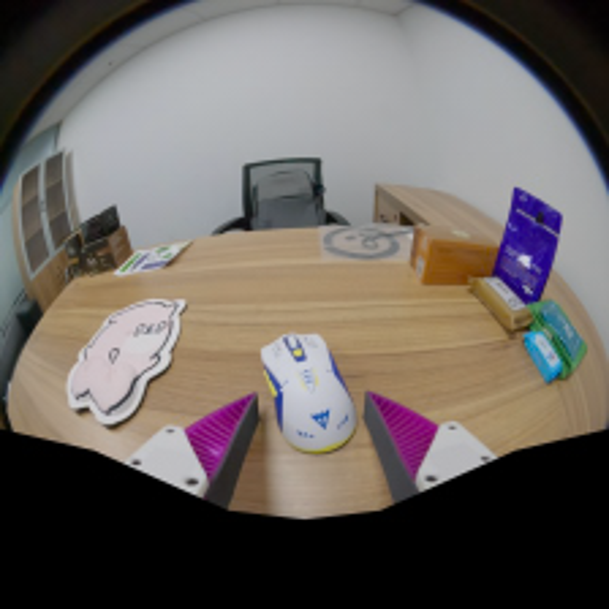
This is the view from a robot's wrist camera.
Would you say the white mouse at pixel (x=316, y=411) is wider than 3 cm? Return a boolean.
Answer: True
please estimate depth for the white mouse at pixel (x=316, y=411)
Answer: 0.162 m
